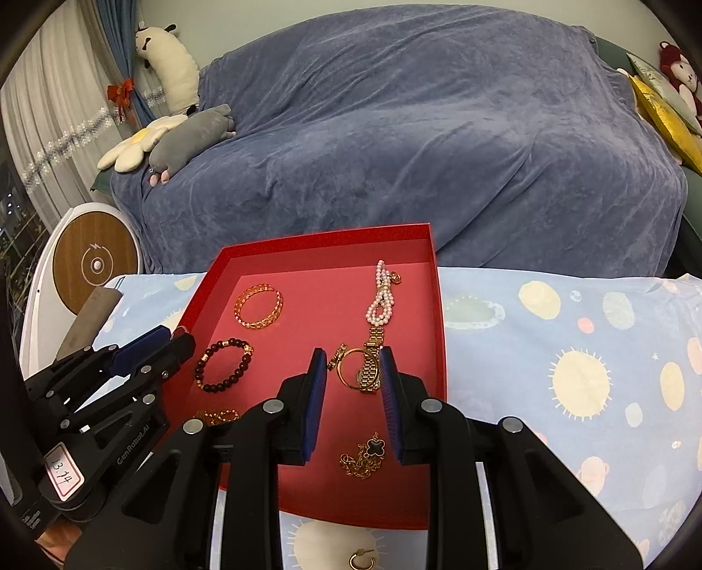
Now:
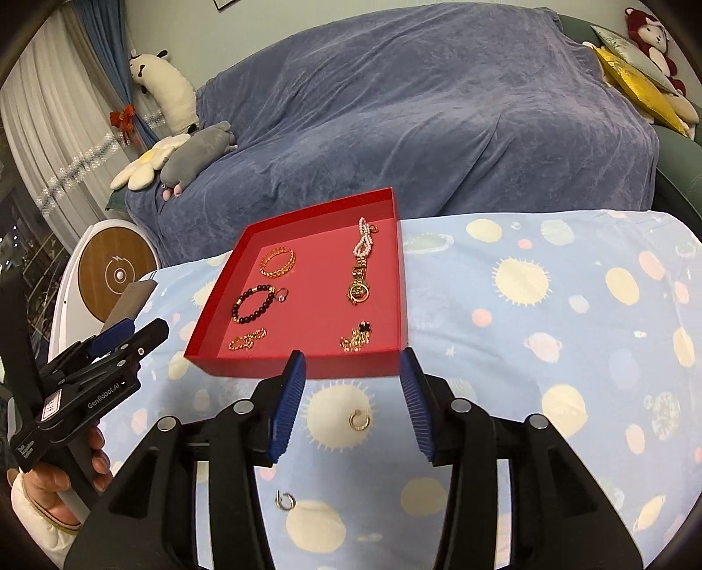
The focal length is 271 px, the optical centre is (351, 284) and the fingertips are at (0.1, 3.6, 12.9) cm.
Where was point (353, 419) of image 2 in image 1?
[355, 559]
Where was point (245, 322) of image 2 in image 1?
[211, 391]
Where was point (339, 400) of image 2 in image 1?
[336, 543]
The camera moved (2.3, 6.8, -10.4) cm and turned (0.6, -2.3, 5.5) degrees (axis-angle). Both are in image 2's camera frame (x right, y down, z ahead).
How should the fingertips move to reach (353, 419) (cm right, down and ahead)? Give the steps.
In image 1: (355, 559)
Lens distortion: too large to triangulate
Depth ~ 21.1 cm
Right of the camera ~ 0.2 cm
Down from the camera ~ 11.5 cm
Offset = (right, down, depth) - fingertips = (0.2, 11.5, 21.1) - (0.1, 3.6, 12.9) = (0.1, 7.9, 8.2) cm
Between the fingers? no
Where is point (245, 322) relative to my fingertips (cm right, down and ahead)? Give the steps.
In image 1: (211, 391)
Lens distortion: too large to triangulate
Depth ~ 33.0 cm
Right of the camera ~ -13.8 cm
Down from the camera ~ 4.8 cm
Offset = (right, down, depth) - fingertips = (-13.8, 4.8, 33.0) - (0.1, 3.6, 12.9) = (-13.9, 1.2, 20.1) cm
Between the fingers? no
